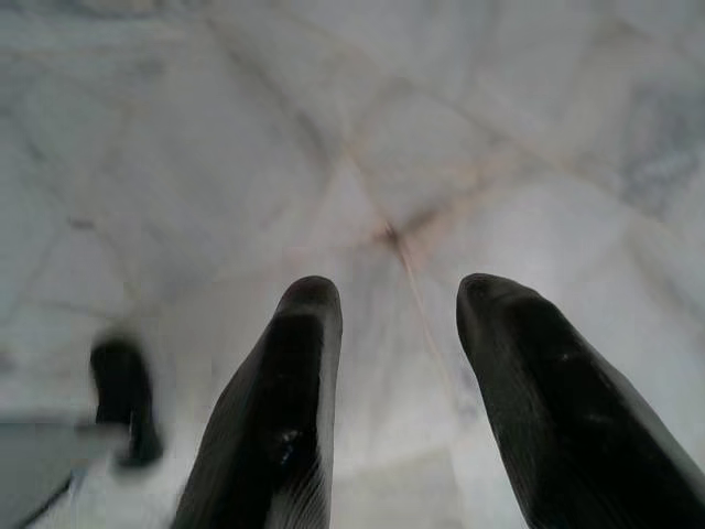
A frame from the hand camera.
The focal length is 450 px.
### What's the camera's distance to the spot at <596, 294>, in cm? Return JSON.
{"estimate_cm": 64.4}

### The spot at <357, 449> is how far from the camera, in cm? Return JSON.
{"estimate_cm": 62.9}

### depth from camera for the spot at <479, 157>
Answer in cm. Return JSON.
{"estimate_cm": 67.2}

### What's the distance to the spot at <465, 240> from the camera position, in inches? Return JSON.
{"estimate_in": 25.6}

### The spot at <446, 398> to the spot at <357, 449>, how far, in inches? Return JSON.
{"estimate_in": 5.7}

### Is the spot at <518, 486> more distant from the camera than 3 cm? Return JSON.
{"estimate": true}

